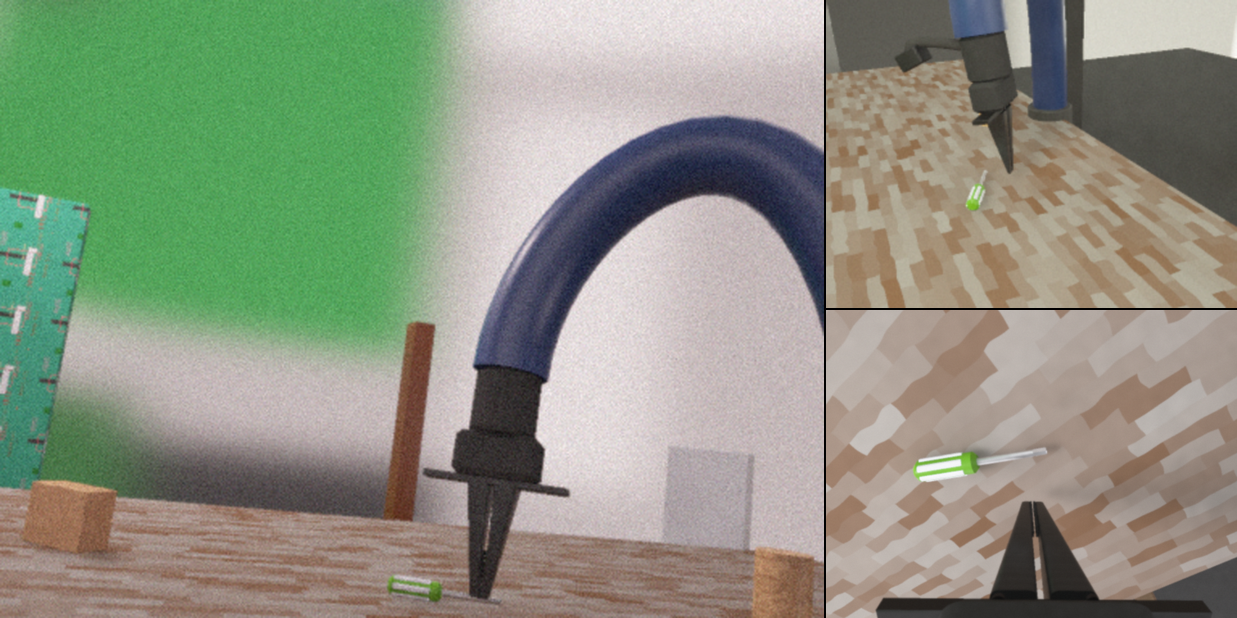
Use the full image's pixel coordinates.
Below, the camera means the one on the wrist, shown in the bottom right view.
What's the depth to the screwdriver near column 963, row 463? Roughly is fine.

16 centimetres

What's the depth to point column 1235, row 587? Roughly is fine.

178 centimetres

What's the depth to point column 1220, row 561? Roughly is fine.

25 centimetres

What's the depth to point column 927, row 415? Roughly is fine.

16 centimetres

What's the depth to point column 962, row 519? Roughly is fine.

21 centimetres

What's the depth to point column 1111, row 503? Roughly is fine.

21 centimetres

